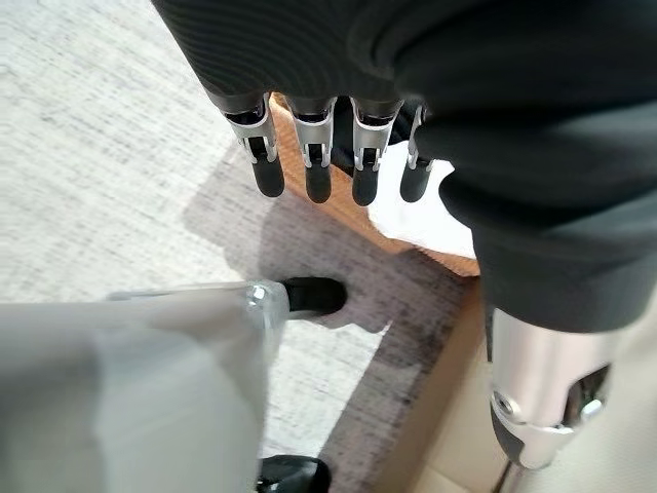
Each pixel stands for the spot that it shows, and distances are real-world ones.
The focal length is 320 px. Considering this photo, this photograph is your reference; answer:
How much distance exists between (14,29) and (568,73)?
2.747 ft

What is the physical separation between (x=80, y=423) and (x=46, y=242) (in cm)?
54.4

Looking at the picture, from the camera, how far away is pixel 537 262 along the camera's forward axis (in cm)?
6.0

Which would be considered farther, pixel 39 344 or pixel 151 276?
pixel 151 276

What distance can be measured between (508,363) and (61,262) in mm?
644

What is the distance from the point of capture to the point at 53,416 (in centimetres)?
10.7

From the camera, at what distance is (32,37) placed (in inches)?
20.94

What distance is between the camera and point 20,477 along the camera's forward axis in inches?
3.76

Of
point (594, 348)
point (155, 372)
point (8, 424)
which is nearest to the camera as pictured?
point (594, 348)

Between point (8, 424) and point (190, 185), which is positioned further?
point (190, 185)

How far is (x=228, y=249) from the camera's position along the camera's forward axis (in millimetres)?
558

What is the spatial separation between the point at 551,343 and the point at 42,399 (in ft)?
0.485

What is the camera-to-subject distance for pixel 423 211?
0.333 metres

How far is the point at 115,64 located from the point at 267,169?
1.966ft

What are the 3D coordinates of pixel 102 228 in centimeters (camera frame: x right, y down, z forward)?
(-38.0, -6.0, 52.6)

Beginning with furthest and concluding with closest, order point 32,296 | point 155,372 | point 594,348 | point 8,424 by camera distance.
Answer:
point 32,296 → point 155,372 → point 8,424 → point 594,348

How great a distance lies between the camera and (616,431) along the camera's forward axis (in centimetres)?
30.7

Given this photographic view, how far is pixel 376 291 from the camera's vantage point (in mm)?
603

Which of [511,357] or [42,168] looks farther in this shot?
[42,168]

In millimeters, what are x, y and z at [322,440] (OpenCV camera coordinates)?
(-23, 305, 563)

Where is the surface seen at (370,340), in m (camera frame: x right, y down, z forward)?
(0.062, 0.139, 0.594)

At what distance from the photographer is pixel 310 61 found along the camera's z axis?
72mm

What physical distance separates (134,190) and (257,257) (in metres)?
0.227
